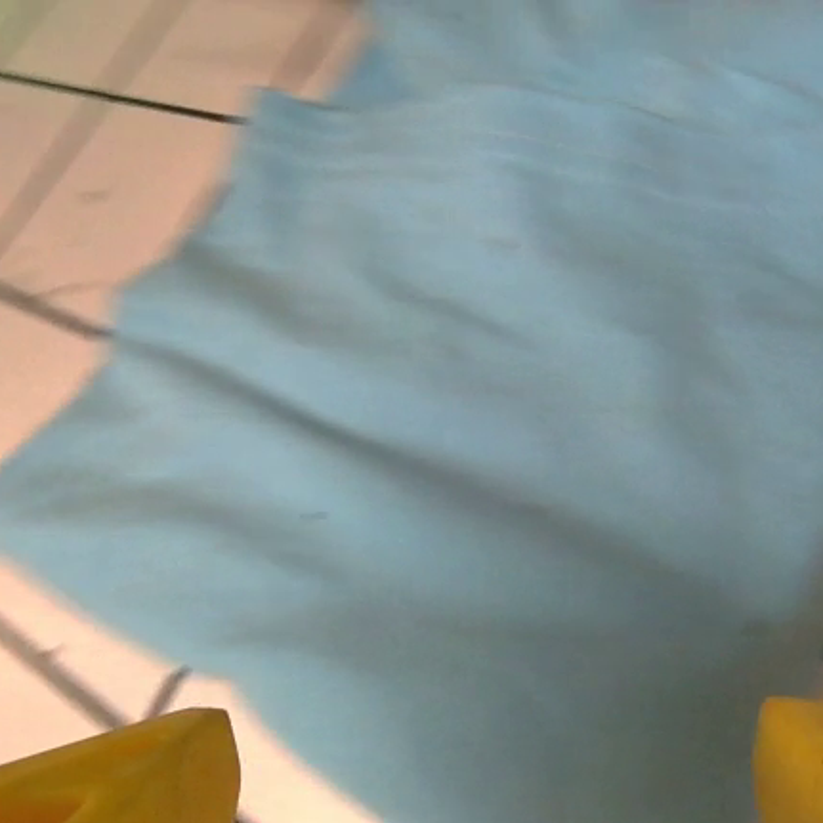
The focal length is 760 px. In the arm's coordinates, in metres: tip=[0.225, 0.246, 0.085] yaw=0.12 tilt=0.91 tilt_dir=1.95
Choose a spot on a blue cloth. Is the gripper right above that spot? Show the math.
Blue cloth: at (495, 443)
Where the gripper would land: (612, 762)
Gap right in the image ≈ -0.025 m
Gap up in the image ≈ 0.080 m
Image right, in the arm's axes = (cos(yaw), sin(yaw)) = (cos(0.12), sin(0.12)) = (0.993, 0.120)
Image up, in the arm's axes = (-sin(yaw), cos(yaw)) = (-0.120, 0.993)
Move = gap right × image right + gap up × image up = -0.025 × (0.993, 0.120) + 0.080 × (-0.120, 0.993) = (-0.034, 0.076) m
Goal = tip + move = (0.225, 0.246) + (-0.034, 0.076) = (0.191, 0.322) m
Distance to move = √((-0.034)² + 0.076²) = 0.083 m
Lined up (within 0.02 m)? 0.083 ≥ 0.02, so no
